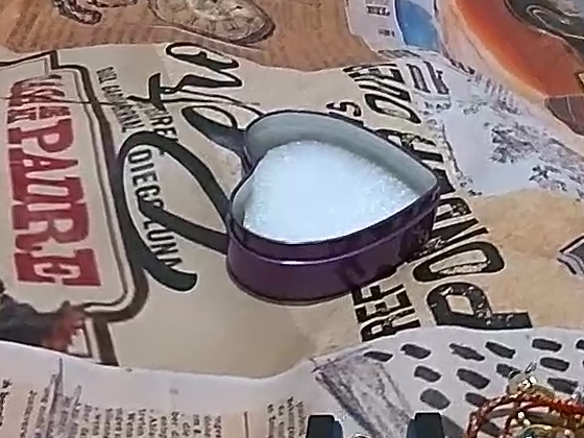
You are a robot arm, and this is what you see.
> Would a ruler show the purple heart-shaped tin as wider than 200 mm?
No.
> Which of the newspaper-print bedspread near (20,381) and the purple heart-shaped tin is the camera farther from?
That would be the purple heart-shaped tin.
